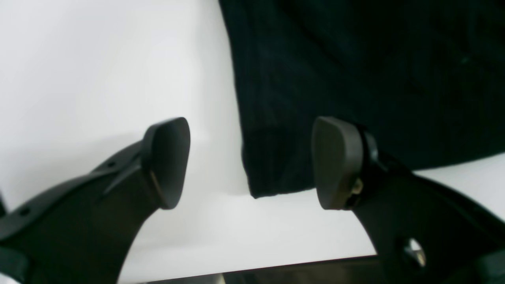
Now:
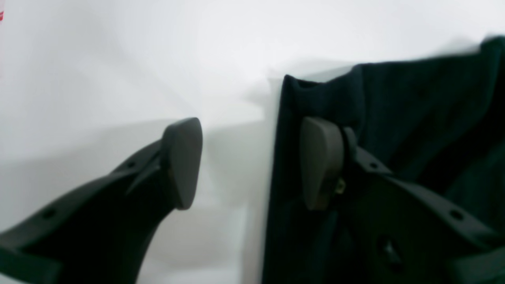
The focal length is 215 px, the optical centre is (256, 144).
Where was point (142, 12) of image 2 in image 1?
out of view
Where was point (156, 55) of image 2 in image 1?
out of view
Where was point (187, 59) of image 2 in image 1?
out of view
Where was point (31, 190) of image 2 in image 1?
out of view
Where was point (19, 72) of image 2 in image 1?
out of view
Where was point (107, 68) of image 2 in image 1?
out of view
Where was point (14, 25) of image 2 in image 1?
out of view
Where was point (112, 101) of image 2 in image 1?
out of view
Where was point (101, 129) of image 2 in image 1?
out of view
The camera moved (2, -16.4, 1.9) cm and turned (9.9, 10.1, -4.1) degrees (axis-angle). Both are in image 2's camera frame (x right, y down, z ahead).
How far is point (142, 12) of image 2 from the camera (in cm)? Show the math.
Match in image 1: out of view, so can't triangulate
Depth by eye ≈ 11.9 cm
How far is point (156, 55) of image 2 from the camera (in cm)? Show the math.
Match in image 1: out of view, so can't triangulate
Depth by eye ≈ 12.1 cm
